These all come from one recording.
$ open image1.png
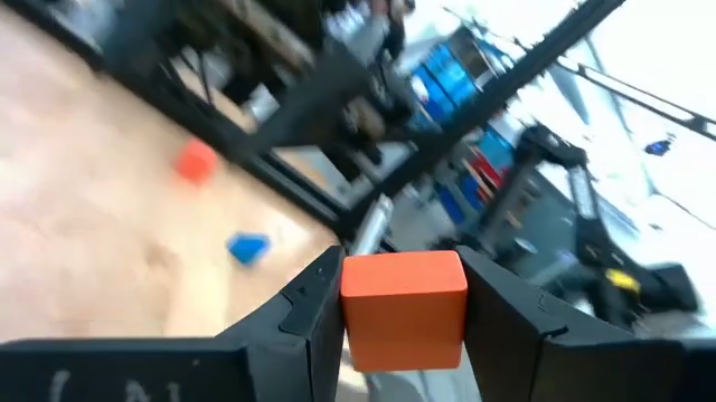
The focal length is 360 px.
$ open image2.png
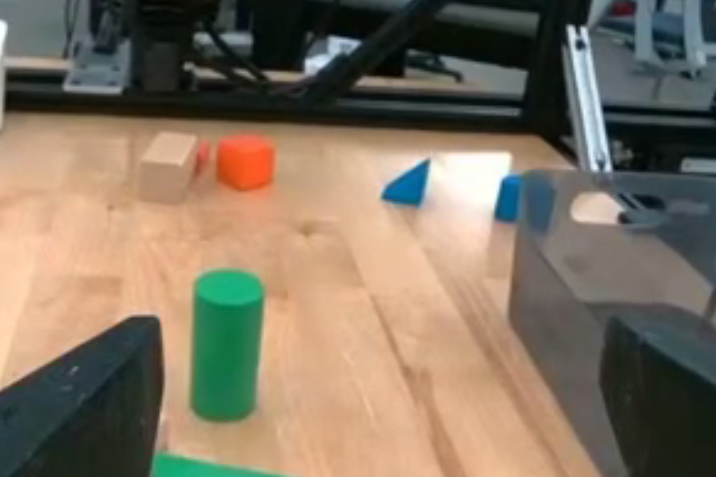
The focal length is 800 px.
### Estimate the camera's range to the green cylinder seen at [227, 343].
About 32.7 cm.

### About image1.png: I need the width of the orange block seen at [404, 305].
About 3.0 cm.

